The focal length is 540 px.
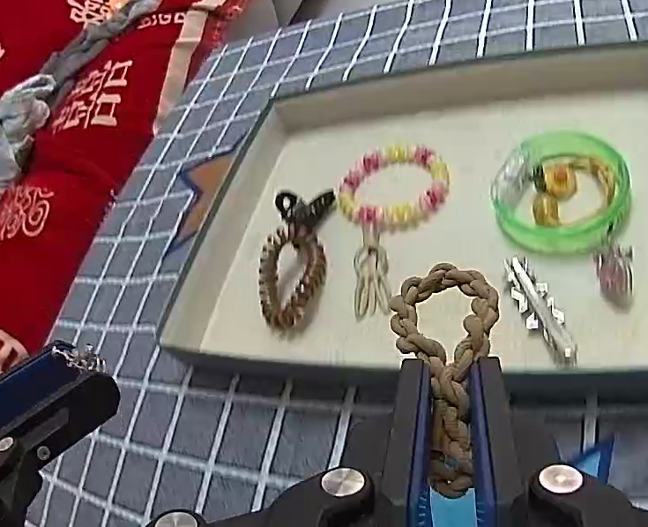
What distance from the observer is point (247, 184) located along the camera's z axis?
38.8cm

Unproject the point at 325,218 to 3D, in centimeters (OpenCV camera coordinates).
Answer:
(0.1, -2.8, 34.4)

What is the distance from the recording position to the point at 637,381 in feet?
0.591

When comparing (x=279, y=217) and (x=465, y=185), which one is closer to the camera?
(x=465, y=185)

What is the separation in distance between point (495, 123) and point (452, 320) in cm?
14.1

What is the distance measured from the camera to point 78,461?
345 mm

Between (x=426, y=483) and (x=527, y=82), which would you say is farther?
(x=527, y=82)

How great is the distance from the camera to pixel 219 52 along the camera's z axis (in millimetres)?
605

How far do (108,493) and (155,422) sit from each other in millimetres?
62

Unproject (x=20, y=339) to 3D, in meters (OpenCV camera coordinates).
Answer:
(-0.528, 0.130, 0.822)

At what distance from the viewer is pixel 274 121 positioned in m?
0.412

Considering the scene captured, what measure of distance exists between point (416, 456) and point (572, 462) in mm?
146

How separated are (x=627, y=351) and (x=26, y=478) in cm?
23.8

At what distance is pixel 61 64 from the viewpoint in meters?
1.263

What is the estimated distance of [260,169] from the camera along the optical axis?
1.307 ft

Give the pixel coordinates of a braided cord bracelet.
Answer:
(447, 318)

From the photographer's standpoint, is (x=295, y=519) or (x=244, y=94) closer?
(x=295, y=519)

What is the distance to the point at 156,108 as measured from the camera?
1.099 metres
